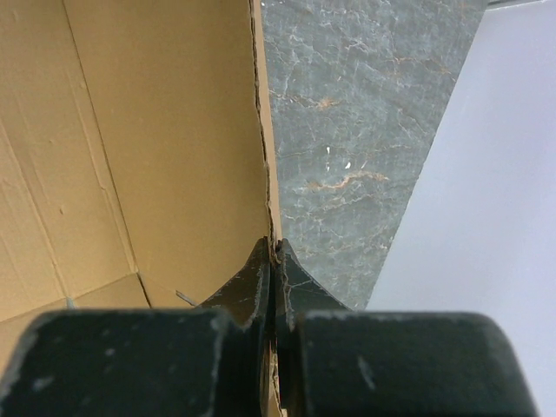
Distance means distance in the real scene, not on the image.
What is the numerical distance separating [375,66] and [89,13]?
1.112ft

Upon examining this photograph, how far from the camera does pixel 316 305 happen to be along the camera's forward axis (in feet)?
0.261

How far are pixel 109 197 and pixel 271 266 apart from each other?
23.0 centimetres

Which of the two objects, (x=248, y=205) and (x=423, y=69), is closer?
(x=248, y=205)

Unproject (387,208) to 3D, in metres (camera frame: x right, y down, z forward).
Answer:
(0.176, -0.001, 0.546)

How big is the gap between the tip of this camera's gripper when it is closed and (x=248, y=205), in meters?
0.031

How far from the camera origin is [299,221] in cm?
43.0

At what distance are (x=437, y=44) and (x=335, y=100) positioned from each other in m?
0.233

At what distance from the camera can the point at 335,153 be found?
437 mm

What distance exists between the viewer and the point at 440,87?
0.550 m

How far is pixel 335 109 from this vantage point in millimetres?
417

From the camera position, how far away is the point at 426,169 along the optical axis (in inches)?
23.14

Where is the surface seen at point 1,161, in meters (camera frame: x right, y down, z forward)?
(-0.196, -0.034, 0.238)

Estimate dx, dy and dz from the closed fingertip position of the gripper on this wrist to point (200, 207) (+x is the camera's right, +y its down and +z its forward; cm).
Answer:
(-4.7, -1.8, 6.5)

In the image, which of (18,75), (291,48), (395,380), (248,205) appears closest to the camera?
(395,380)

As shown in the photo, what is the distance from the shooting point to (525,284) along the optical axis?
478 mm

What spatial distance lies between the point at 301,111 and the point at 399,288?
37.9 cm

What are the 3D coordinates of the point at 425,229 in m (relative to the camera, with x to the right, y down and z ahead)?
(0.256, 0.035, 0.588)

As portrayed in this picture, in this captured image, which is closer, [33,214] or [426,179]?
[33,214]

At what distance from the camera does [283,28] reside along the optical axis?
341mm

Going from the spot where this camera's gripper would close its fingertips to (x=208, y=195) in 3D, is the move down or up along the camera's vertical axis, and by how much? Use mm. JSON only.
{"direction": "up", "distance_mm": 25}

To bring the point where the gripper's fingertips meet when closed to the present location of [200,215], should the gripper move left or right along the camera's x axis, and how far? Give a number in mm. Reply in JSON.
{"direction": "left", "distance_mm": 48}

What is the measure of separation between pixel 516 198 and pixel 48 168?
593 millimetres

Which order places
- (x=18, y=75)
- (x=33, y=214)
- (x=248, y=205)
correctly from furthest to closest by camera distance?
(x=33, y=214), (x=18, y=75), (x=248, y=205)

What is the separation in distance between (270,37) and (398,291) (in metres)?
0.466

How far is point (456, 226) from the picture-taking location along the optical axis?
55.7 centimetres

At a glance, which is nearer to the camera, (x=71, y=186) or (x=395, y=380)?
(x=395, y=380)
